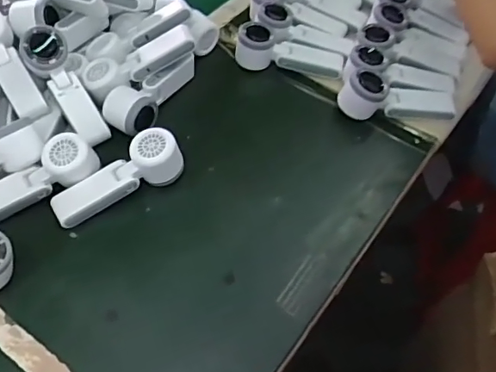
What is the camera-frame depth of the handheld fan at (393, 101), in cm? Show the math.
Edge pixels: (336, 97), (453, 97)
Real size across the line of sight ≈ 16.7 cm
Apparent size = 453 - 336 = 117 px
Focal length ≈ 500 px
Distance from the camera = focal length × real size / apparent size = 500 × 16.7 / 117 = 71.4 cm
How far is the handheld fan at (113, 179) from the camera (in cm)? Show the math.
Edge pixels: (50, 205), (179, 148)
Real size across the line of sight ≈ 17.7 cm
Apparent size = √((179 - 50)² + (205 - 148)²) = 141 px
Distance from the camera = focal length × real size / apparent size = 500 × 17.7 / 141 = 62.8 cm
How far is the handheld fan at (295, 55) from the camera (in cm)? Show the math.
Edge pixels: (235, 45), (343, 57)
Real size across the line of sight ≈ 16.8 cm
Apparent size = √((343 - 235)² + (57 - 45)²) = 109 px
Distance from the camera = focal length × real size / apparent size = 500 × 16.8 / 109 = 77.1 cm
